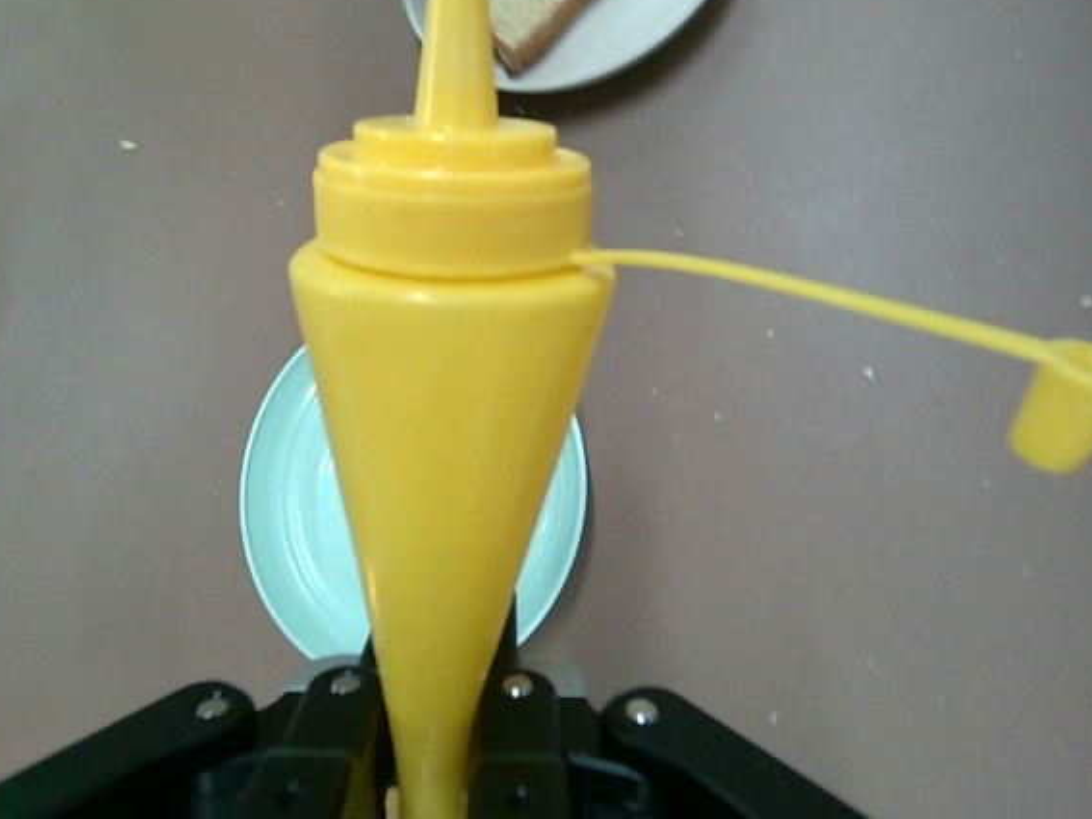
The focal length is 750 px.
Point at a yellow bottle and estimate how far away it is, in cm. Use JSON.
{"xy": [449, 313], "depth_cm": 8.9}
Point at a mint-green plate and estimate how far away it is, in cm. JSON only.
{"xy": [295, 530], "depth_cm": 41.3}
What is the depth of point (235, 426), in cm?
45.7
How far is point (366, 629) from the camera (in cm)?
38.7
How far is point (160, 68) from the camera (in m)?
0.549
